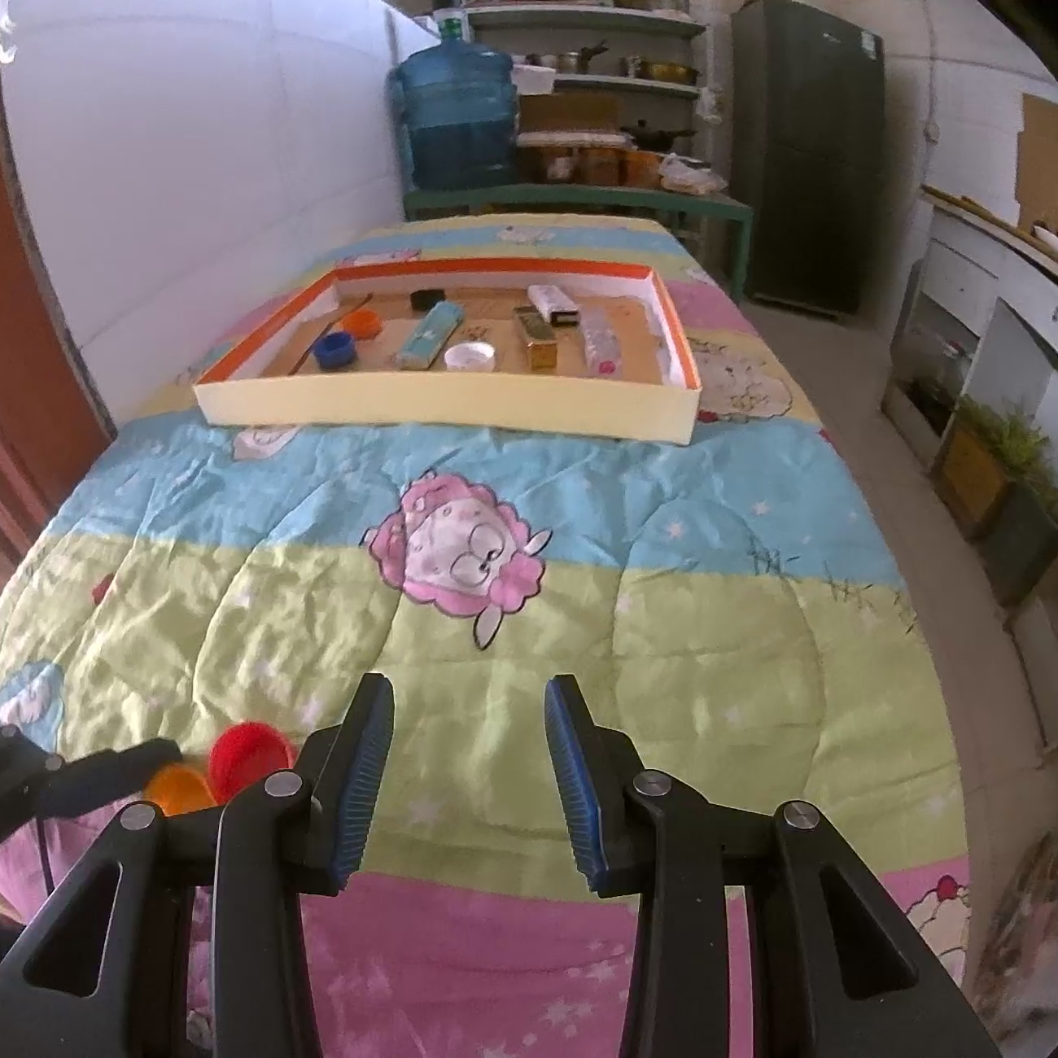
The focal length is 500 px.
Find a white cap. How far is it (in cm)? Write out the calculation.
Pixel: (470, 356)
Edges: (444, 355), (495, 356)
Apparent span = √((495 − 444)² + (356 − 355)²) = 51 px
Physical span ≈ 3.2 cm
Distance from the camera = focal length × physical span / apparent span = 500 × 3.2 / 51 = 31.4 cm
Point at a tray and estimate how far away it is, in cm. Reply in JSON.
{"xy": [450, 416], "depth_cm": 26.0}
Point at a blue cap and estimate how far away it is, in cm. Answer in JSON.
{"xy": [336, 352], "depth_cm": 31.5}
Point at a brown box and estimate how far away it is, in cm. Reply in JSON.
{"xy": [537, 338], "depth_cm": 29.0}
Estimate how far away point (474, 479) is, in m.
0.234
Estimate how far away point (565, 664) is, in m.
0.168
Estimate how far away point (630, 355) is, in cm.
30.5
